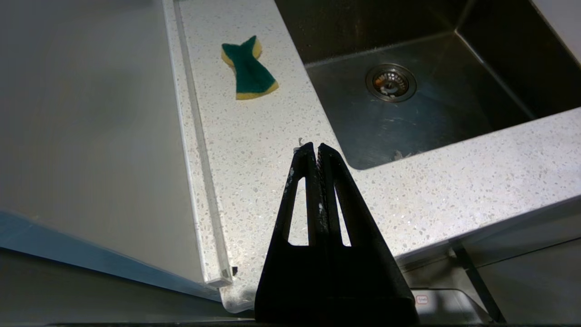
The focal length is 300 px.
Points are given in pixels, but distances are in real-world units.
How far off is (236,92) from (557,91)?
596mm

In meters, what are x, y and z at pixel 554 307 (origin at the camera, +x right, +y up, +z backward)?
(0.639, -0.341, -0.717)

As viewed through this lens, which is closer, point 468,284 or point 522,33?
point 522,33

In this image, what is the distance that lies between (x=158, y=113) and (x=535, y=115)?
27.52 inches

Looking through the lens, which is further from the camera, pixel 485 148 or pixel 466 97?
pixel 466 97

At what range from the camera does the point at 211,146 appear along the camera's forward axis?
300 mm

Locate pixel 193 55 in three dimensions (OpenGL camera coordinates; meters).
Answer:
(-0.125, 0.141, -0.365)

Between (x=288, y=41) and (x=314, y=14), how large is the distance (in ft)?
0.816

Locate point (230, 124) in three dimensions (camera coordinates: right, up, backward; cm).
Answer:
(-6.7, 4.7, -31.6)

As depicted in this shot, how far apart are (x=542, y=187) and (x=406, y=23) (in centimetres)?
51.0

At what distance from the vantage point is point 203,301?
0.258 meters

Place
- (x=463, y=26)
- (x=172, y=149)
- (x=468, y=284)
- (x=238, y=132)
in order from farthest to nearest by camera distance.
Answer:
1. (x=468, y=284)
2. (x=463, y=26)
3. (x=238, y=132)
4. (x=172, y=149)

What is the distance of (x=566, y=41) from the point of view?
493mm

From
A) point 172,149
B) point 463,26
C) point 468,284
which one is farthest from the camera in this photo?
point 468,284

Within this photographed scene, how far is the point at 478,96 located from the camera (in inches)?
24.85

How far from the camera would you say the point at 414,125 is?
23.85 inches

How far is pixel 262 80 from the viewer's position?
0.348 meters

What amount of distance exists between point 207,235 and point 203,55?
232 mm

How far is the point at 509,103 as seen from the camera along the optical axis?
61.7 centimetres

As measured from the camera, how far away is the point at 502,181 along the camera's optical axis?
0.309 metres

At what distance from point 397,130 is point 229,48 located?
0.380 meters

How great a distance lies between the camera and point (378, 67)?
0.681m

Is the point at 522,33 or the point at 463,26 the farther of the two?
the point at 463,26
